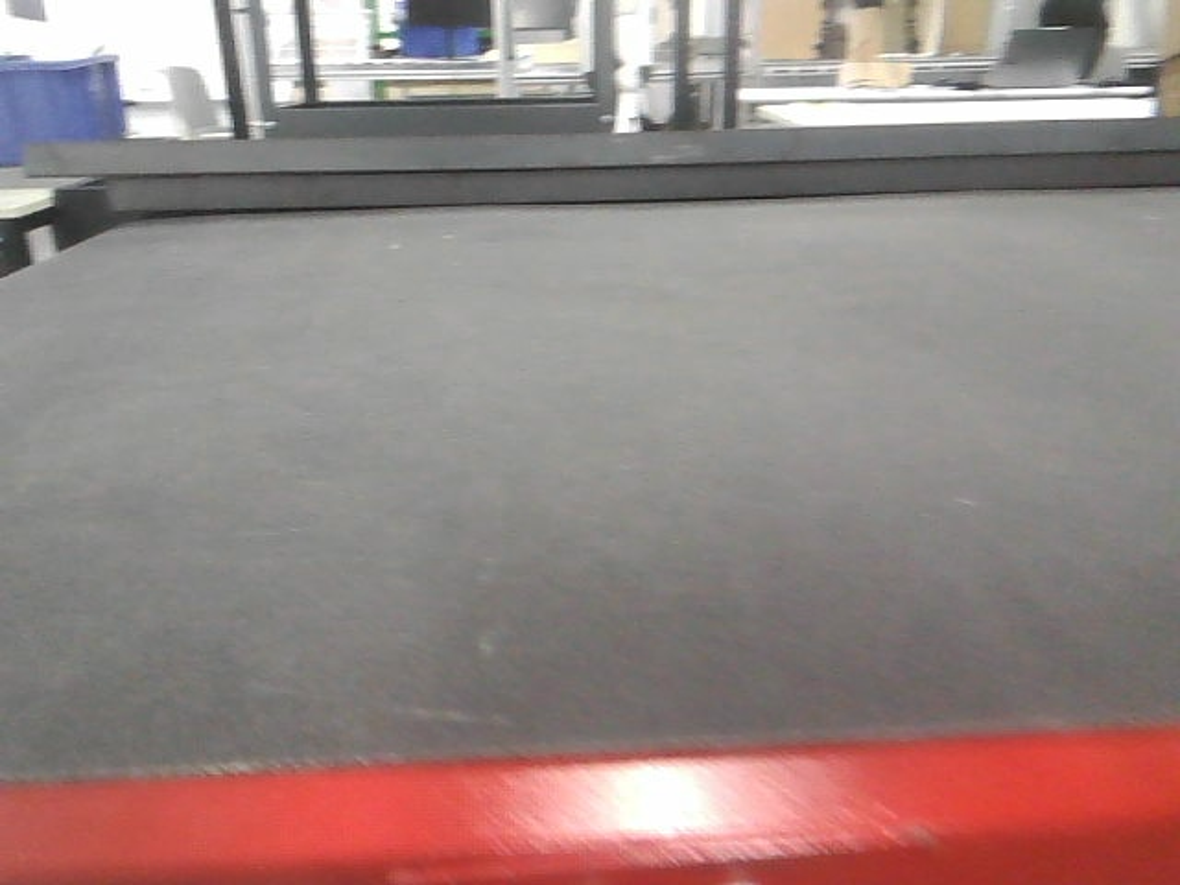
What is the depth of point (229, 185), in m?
1.086
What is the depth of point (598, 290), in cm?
73.3
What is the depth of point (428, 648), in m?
0.306
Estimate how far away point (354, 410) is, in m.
0.500
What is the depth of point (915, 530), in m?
0.376
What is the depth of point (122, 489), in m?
0.419
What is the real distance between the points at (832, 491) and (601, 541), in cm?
11.2
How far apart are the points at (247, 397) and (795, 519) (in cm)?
31.9
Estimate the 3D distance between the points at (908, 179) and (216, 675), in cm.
98.6
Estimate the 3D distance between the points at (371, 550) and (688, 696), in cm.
14.8
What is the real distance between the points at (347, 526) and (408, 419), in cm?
11.3
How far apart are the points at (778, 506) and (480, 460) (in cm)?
14.5
